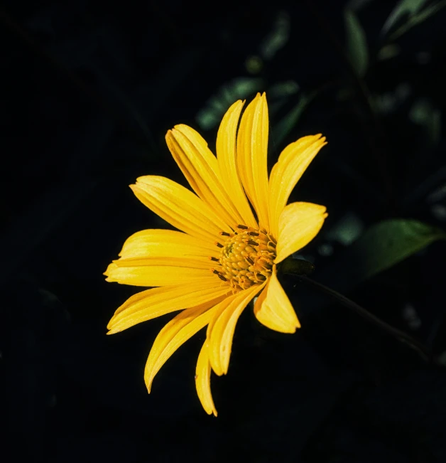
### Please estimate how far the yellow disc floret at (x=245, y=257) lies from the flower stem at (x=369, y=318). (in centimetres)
3.4cm

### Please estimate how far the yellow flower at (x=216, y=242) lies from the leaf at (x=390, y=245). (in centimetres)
4.0cm

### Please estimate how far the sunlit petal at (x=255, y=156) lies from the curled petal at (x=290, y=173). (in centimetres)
1.6cm

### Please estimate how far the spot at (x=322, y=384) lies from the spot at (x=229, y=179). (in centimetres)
6.7cm

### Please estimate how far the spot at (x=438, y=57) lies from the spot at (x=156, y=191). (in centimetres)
10.9cm

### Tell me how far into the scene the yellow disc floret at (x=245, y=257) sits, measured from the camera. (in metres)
0.211m

